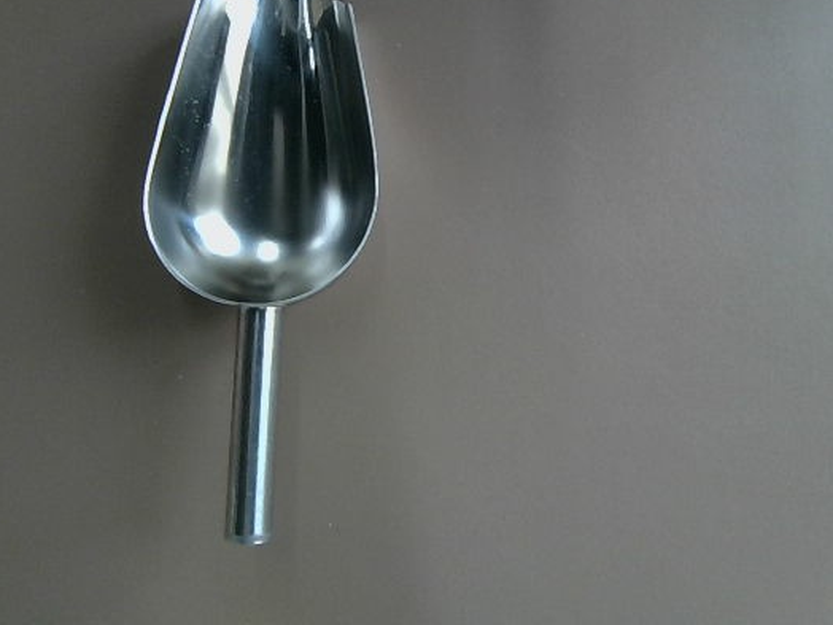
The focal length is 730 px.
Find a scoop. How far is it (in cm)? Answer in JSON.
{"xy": [259, 205], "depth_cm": 31.9}
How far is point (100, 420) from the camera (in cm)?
34.6
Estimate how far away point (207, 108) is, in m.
0.319
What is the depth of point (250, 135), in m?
0.322
